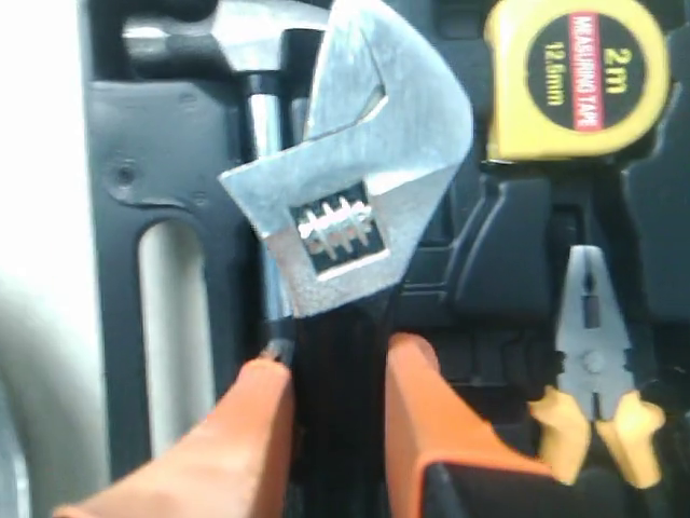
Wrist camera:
Q: Which of the two, the spot at (474, 397) or the wrench at (350, 162), is further from the camera?
A: the spot at (474, 397)
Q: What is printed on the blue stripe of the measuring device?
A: The stripe is red; it says "MEASURING TAPE".
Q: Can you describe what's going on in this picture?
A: Orange gripper fingers are holding an adjustable wrench above an open black tool case. A hammer, a tape measure and a pair of pliers sit in the case. The case rests on a pale surface.
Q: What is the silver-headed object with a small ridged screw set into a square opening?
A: It is an adjustable wrench.
